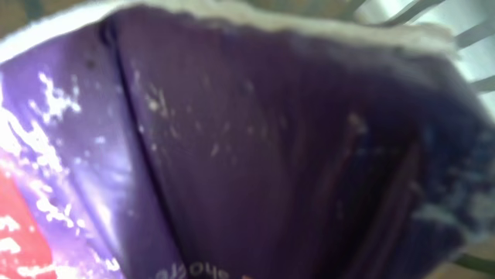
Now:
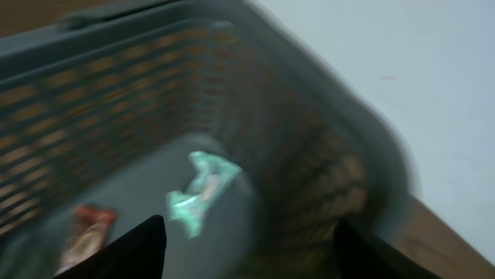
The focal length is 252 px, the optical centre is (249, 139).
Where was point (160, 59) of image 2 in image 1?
out of view
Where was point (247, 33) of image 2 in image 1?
out of view
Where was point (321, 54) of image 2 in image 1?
out of view
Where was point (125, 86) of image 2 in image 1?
out of view
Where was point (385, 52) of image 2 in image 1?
out of view
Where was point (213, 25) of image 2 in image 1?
out of view
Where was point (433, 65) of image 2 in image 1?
out of view
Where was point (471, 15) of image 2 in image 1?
out of view
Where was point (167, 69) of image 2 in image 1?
out of view
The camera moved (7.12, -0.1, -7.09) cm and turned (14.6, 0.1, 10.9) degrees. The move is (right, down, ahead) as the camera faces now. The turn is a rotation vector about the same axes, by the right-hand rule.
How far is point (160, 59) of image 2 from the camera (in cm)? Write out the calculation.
In image 1: out of view, so can't triangulate
Depth ≈ 29.1 cm
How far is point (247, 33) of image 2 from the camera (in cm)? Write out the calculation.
In image 1: out of view, so can't triangulate
Depth ≈ 27.7 cm
